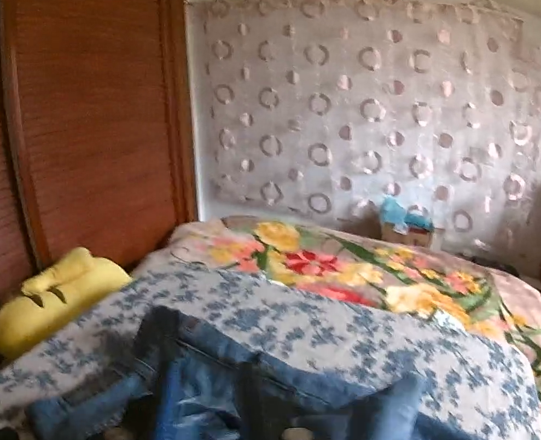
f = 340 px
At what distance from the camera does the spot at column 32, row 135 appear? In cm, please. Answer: Maybe 76 centimeters.
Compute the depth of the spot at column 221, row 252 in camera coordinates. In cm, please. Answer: 117 centimeters.
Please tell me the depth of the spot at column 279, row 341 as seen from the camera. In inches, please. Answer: 16 inches, roughly.
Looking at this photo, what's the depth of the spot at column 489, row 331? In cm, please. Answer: I'd say 86 centimeters.
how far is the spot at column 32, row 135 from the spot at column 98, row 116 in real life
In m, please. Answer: That's roughly 0.26 meters.
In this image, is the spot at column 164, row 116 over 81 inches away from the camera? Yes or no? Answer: No.
